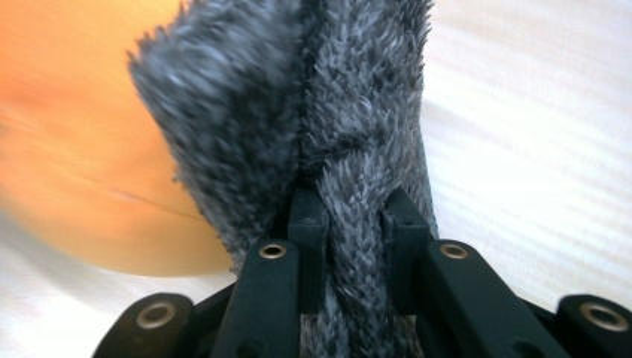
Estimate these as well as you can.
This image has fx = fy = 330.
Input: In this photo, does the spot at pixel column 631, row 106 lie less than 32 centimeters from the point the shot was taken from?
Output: Yes.
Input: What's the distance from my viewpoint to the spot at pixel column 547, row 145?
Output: 17.0 centimeters.
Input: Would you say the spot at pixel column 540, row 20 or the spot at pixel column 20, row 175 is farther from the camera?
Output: The spot at pixel column 540, row 20.
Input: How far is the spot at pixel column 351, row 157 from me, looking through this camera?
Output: 8.2 centimeters.
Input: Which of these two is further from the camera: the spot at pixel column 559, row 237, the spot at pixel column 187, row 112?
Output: The spot at pixel column 559, row 237.
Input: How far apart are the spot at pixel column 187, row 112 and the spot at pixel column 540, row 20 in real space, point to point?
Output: 22.9 centimeters.
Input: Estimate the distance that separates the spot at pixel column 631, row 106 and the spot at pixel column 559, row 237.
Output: 9.2 centimeters.
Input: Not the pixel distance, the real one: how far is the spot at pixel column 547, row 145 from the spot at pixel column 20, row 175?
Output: 27.8 centimeters.
